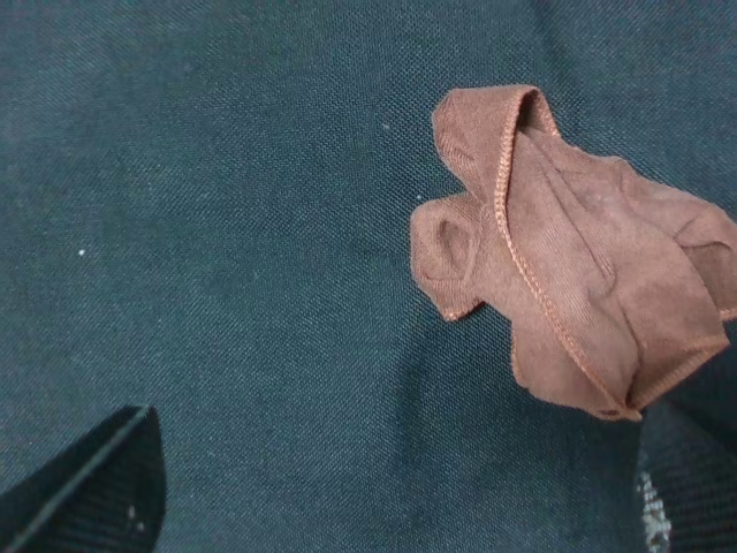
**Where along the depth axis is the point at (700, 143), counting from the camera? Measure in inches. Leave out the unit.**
13.3

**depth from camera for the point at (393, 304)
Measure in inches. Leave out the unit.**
13.9

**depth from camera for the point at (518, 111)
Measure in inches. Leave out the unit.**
13.0

